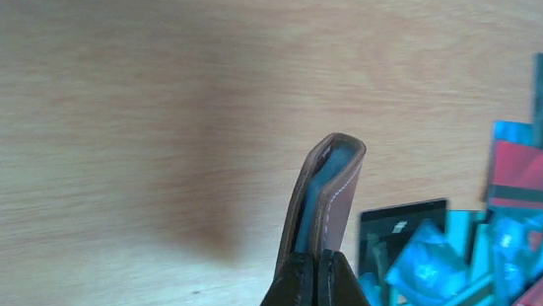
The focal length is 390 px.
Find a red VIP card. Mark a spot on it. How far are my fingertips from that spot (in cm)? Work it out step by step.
Where the fingertips would meet: at (314, 272), depth ~ 9.5 cm
Red VIP card: at (522, 168), depth ~ 33.1 cm
Forward = object depth - fingertip depth = 33.1 - 9.5 = 23.6 cm
Right of the fingertips ~ 18.1 cm
Down from the fingertips ~ -0.5 cm
Total distance = sqrt(forward**2 + right**2 + down**2) = sqrt(23.6**2 + 18.1**2 + (-0.5)**2) = 29.7 cm
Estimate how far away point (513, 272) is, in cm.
33.4
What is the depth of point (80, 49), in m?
0.163
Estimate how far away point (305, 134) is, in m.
0.223
